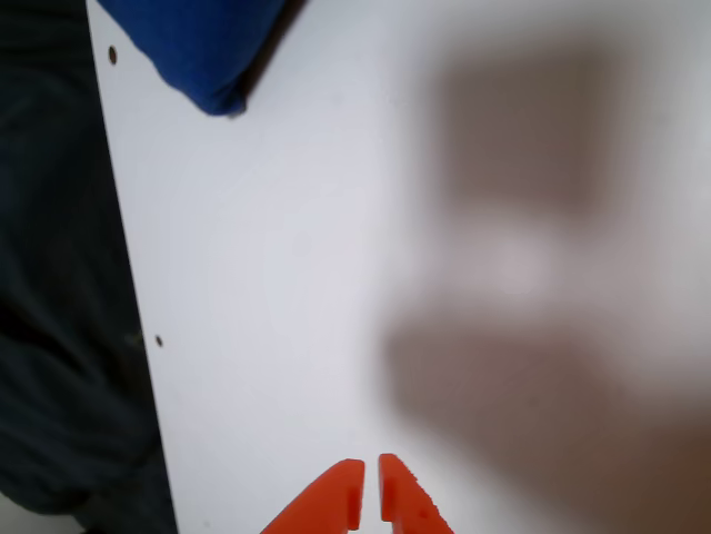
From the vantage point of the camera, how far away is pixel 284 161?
13.9 cm

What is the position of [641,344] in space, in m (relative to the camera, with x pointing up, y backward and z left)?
(-0.017, -0.094, -0.071)

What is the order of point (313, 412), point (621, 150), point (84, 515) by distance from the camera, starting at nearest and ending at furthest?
point (621, 150) < point (313, 412) < point (84, 515)

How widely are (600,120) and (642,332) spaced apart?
5.1 cm

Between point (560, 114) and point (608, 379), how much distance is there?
68mm

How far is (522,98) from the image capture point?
0.092 metres

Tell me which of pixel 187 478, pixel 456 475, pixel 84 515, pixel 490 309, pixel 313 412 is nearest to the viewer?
pixel 490 309

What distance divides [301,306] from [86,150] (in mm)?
219

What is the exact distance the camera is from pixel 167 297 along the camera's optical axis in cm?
21.7

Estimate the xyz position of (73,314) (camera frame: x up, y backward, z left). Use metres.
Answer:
(-0.035, -0.335, 0.241)

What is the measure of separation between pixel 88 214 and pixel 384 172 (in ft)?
0.884

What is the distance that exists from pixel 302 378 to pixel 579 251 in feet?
0.392

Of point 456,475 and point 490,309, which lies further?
point 456,475

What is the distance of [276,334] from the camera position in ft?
0.560

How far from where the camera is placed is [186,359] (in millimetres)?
227

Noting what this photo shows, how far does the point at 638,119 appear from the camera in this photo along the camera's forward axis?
0.267 feet

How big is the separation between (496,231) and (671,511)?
0.291 ft

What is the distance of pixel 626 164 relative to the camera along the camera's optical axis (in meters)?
0.085

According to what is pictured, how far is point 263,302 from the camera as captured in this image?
16.9 cm

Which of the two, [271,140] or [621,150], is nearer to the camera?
[621,150]

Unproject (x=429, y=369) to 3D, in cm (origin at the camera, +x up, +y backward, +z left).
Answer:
(-3.3, -13.1, -2.6)

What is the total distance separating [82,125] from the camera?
0.259 m

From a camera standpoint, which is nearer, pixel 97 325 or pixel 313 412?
pixel 313 412
